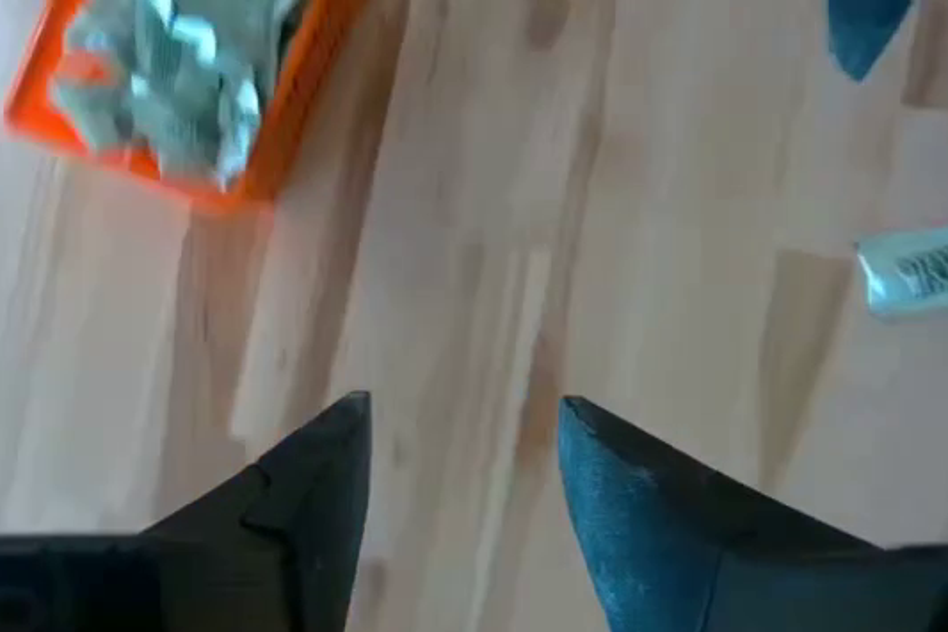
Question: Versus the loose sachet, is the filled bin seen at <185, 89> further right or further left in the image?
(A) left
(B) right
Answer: A

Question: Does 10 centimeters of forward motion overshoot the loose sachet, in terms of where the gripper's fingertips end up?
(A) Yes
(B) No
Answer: B

